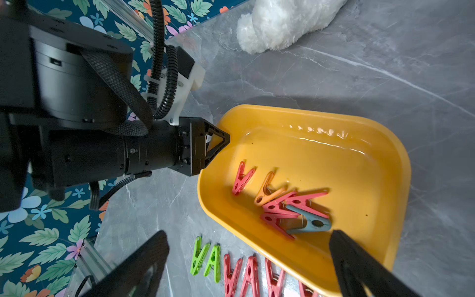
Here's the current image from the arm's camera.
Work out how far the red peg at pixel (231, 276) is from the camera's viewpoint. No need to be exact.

approximately 0.26 m

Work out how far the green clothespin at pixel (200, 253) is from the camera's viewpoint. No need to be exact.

approximately 0.30 m

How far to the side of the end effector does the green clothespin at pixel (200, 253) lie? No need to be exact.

0.08 m left

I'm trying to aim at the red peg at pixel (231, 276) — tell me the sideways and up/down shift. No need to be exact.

0.02 m left / 0.20 m down

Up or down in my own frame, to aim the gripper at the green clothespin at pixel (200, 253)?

down

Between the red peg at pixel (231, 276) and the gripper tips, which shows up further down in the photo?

the red peg at pixel (231, 276)

